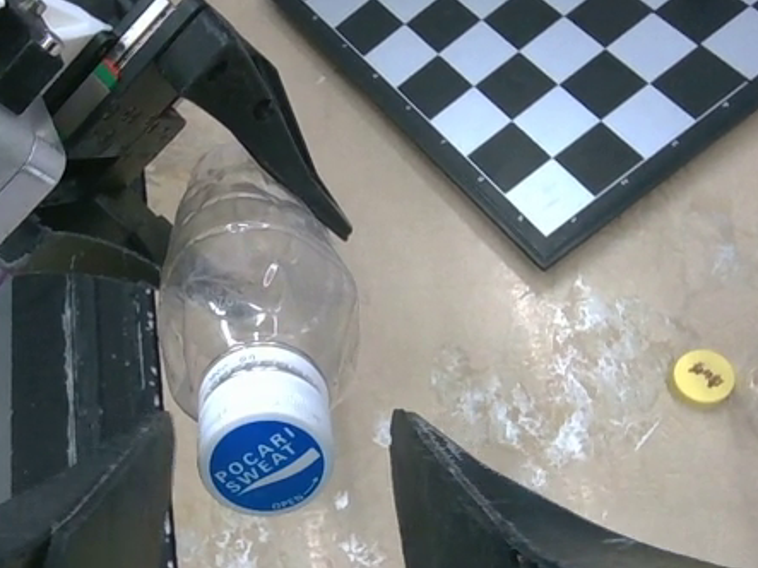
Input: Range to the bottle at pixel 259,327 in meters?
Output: ~0.165 metres
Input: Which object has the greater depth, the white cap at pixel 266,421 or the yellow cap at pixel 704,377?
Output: The yellow cap
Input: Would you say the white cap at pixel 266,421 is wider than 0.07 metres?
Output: No
